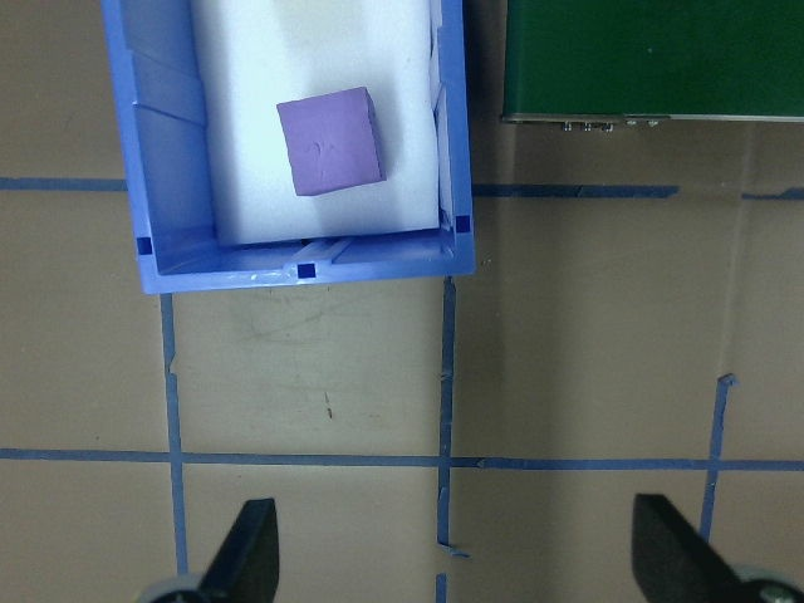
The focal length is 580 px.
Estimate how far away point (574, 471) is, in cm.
52.1
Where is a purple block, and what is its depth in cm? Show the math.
Position in the image: (332, 140)
Edges: (322, 94), (342, 189)
Span in pixels = √((342 − 322)² + (189 − 94)²) = 97 px
Physical span ≈ 6.4 cm
Distance from the camera = focal length × physical span ÷ span in pixels = 580 × 6.4 ÷ 97 = 38.3 cm
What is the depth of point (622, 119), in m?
0.40
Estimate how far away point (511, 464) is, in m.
0.52
